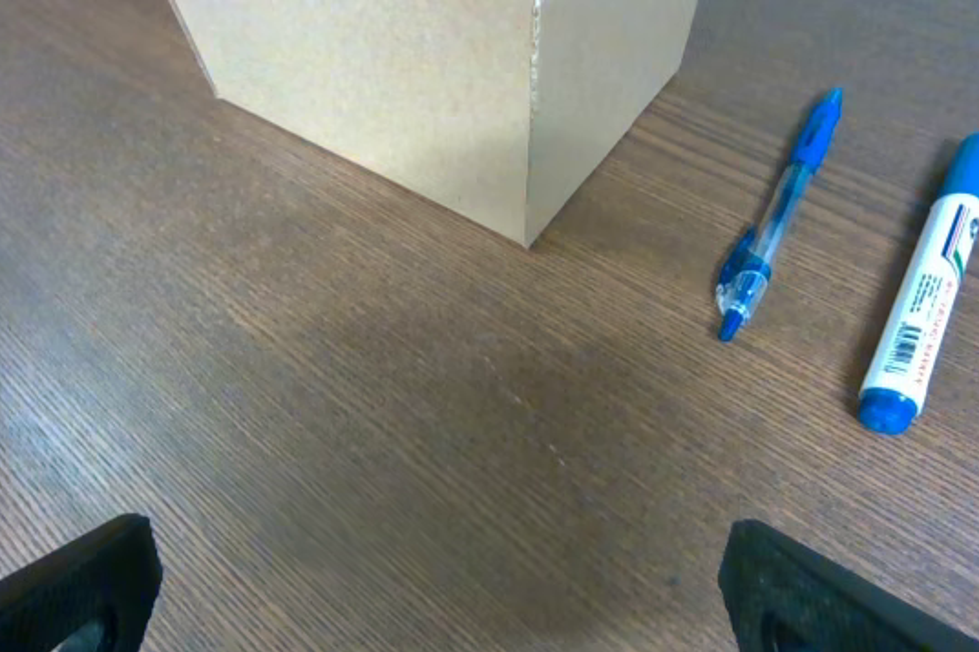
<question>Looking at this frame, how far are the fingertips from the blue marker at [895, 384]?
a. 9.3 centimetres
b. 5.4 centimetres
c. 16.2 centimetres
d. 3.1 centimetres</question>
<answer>c. 16.2 centimetres</answer>
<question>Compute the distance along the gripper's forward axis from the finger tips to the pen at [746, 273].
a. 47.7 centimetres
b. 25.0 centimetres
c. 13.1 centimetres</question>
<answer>c. 13.1 centimetres</answer>
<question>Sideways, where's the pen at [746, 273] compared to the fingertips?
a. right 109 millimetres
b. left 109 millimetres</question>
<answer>a. right 109 millimetres</answer>
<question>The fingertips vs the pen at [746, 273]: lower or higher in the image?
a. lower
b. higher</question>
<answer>a. lower</answer>
